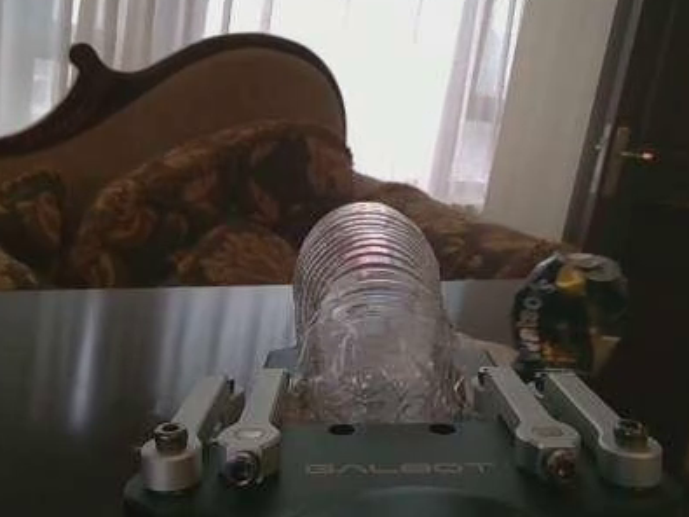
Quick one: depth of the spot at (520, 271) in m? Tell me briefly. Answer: The depth is 1.39 m.
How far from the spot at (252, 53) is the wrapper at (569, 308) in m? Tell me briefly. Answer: My estimate is 1.49 m.
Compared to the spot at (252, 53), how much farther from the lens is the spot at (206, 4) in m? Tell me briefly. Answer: Something like 0.50 m.
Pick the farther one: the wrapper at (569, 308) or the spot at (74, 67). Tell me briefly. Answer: The more distant is the spot at (74, 67).
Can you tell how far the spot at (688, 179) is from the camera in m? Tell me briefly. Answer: I'd estimate 2.35 m.
